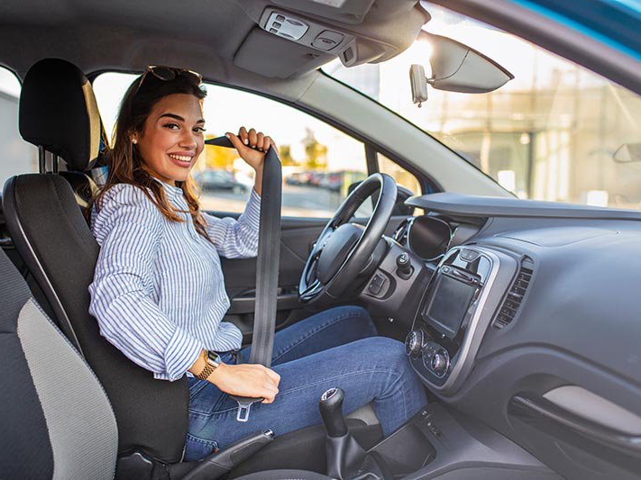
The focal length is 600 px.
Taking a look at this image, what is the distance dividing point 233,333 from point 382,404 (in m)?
0.46

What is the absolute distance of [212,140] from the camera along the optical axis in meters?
1.92

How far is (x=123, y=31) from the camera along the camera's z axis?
2.17 m

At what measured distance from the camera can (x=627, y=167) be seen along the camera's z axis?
61.1 inches

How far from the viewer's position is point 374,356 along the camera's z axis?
154cm

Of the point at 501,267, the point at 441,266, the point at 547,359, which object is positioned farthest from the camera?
the point at 441,266

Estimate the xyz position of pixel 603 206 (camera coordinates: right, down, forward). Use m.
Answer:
(0.77, -0.09, 1.63)

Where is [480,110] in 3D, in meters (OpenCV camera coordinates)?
(0.87, -0.71, 3.27)

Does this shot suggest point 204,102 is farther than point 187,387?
Yes

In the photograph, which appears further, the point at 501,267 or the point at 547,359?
the point at 501,267

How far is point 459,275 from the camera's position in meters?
1.52

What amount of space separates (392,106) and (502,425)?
1311 mm

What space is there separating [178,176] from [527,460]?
116 centimetres

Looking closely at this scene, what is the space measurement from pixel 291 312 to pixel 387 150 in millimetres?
775

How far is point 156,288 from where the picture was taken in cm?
146

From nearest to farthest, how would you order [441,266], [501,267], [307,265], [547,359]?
[547,359]
[501,267]
[441,266]
[307,265]

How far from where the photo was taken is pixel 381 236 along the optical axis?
1.75 m

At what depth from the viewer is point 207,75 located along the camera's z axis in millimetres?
2330

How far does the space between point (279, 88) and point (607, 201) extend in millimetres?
1241

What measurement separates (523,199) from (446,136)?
71cm

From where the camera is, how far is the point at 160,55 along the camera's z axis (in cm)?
224

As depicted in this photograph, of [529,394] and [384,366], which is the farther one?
[384,366]

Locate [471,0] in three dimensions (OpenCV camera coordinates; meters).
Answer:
(0.20, -0.31, 0.77)
